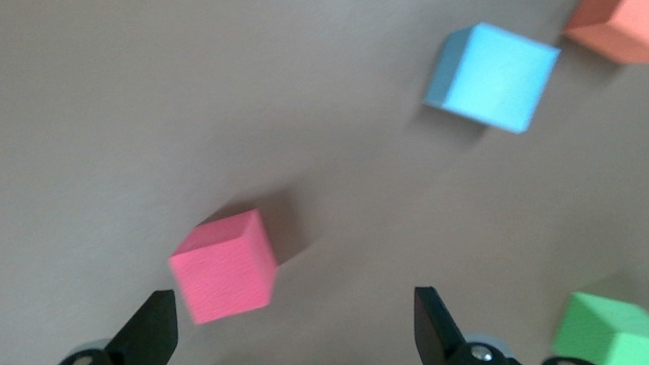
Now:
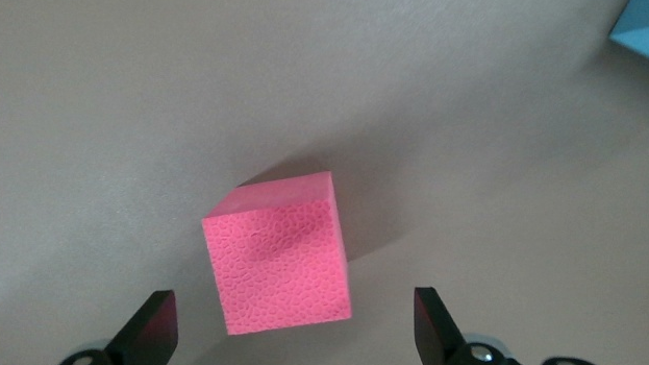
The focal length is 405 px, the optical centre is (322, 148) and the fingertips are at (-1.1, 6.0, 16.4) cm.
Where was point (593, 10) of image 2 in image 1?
[410, 85]
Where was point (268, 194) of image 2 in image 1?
[212, 233]
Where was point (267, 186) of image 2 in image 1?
[213, 225]
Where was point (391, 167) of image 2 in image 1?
[297, 201]
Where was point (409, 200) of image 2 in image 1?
[312, 221]
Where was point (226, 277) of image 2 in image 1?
[189, 290]
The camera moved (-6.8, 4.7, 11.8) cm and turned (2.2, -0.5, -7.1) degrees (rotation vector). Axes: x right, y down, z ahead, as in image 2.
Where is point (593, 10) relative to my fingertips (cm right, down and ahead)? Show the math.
Match in image 1: (410, 85)
Lens distortion: small
Without the rotation = (410, 85) rotated by (-2.2, 0.5, 7.1) degrees = (419, 112)
Shift in x = 419 - 593 = -174 px
Pixels from centre = 419 - 322 = 97 px
Depth = (focal length * move right - pixels from centre * move ahead) / shift = (405 * (-6.8) - 97 * 11.8) / (-174) = (-2754 - 1144.6) / (-174) = -3898.6 / (-174) = 22.4 cm
Right of the camera ~ 15.2 cm
Down from the camera ~ -7.7 cm
From the fingertips = (right, down, depth) - fingertips = (15.2, -7.7, 22.4) - (-1.1, 6.0, 16.4) = (16.3, -13.7, 6.0) cm
Would closing now pinch that exact spot? no
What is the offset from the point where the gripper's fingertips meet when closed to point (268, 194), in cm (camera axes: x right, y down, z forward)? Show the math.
Match in image 1: (212, 233)
Lens distortion: small
Without the rotation = (212, 233) rotated by (-2.2, 0.5, 7.1) degrees = (204, 235)
Shift in x = 204 - 268 = -64 px
Pixels from centre = 204 - 322 = -118 px
Depth = (focal length * move right - pixels from centre * move ahead) / shift = (405 * (-6.8) - (-118) * 11.8) / (-64) = (-2754 - (-1392.4)) / (-64) = -1361.6 / (-64) = 21.3 cm
Right of the camera = (x - centre x) * depth / focal length = (268 - 322) * 21.3 / 405 = -2.8 cm
Down from the camera = (y - centre y) * depth / focal length = (194 - 148) * 21.3 / 405 = 2.4 cm
From the fingertips = (right, down, depth) - fingertips = (-2.8, 2.4, 21.3) - (-1.1, 6.0, 16.4) = (-1.7, -3.6, 4.9) cm
Would closing now pinch that exact spot? no
